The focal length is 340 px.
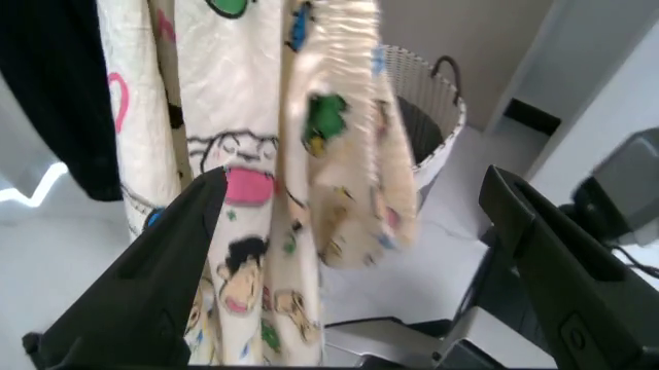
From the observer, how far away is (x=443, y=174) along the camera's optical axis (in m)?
1.27

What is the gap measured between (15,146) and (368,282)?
3.712ft

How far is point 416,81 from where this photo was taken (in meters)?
0.98

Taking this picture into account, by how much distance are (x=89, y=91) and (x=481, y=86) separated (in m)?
1.39

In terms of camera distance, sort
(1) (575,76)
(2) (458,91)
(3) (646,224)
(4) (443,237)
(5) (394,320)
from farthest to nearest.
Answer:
(1) (575,76), (4) (443,237), (2) (458,91), (5) (394,320), (3) (646,224)

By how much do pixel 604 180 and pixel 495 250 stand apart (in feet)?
0.55

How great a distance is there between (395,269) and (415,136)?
42.2 cm

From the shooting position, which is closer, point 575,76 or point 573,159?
point 573,159

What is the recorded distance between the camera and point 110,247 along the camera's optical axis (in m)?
0.97

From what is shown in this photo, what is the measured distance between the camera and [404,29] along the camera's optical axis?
146.7 cm

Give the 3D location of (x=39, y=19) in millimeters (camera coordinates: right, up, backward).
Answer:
(-307, 182, -356)

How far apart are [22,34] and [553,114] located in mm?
1731

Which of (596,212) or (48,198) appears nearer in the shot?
(596,212)

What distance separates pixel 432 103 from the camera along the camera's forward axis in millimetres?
942

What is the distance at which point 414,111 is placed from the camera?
103.9cm

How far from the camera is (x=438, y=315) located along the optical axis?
93.1cm

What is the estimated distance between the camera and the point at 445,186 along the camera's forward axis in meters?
1.24

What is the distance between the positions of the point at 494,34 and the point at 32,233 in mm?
1696

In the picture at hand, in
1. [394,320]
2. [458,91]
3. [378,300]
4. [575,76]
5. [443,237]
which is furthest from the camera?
[575,76]

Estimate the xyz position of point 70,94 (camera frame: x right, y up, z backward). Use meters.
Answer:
(-0.335, 0.124, -0.435)

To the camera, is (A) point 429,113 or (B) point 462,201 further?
(B) point 462,201

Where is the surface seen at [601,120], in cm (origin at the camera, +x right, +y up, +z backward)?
(58.4, 14.4, -70.0)

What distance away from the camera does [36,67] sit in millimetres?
417
